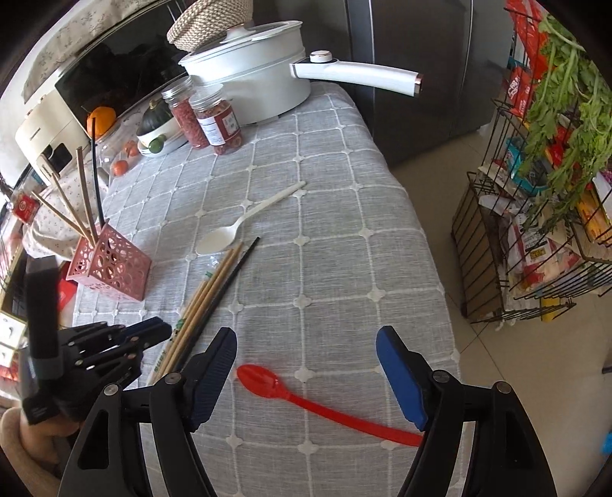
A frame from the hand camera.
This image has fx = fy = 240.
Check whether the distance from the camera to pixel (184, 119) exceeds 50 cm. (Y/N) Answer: N
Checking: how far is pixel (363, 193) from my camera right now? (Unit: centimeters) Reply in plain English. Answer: Roughly 26.9 cm from the viewpoint.
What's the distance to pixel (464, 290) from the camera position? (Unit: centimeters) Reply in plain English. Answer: It's roughly 45.5 cm from the lens.
